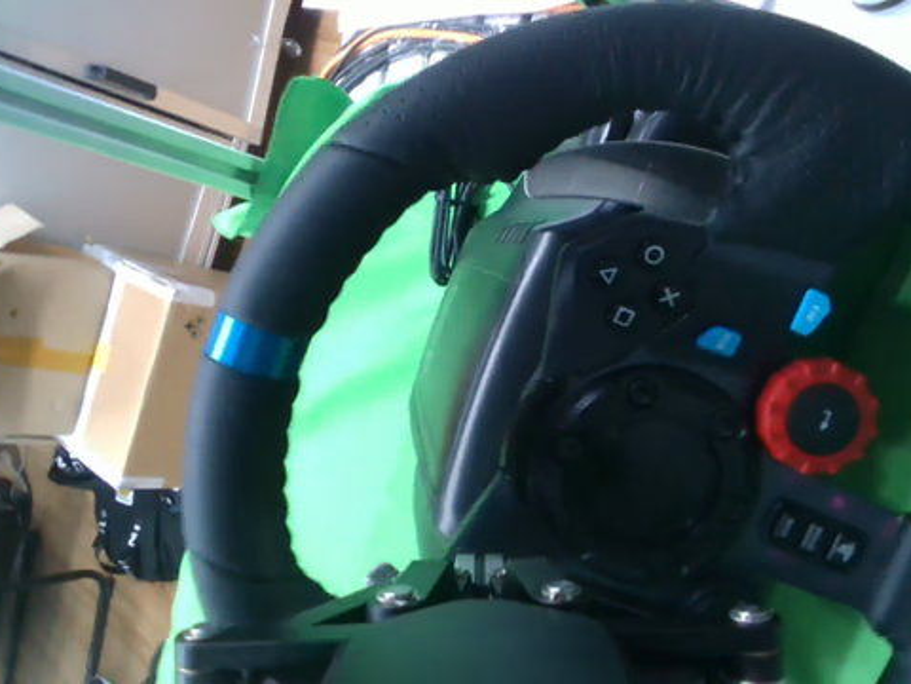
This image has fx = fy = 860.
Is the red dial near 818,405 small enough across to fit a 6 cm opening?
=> Yes
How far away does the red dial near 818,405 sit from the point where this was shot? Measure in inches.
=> Roughly 10.5 in from the viewpoint.
